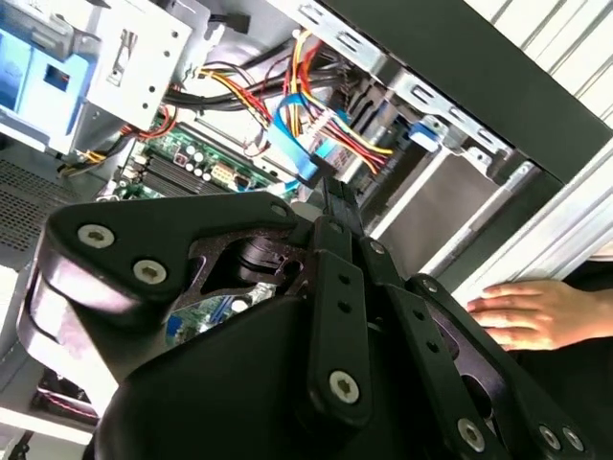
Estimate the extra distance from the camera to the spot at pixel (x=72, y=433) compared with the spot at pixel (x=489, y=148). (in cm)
11.8
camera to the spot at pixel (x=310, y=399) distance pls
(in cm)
6.1
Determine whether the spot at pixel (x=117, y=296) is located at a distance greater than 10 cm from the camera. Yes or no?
No.
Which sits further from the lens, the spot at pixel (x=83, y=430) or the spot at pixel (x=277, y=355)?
spot at pixel (x=83, y=430)
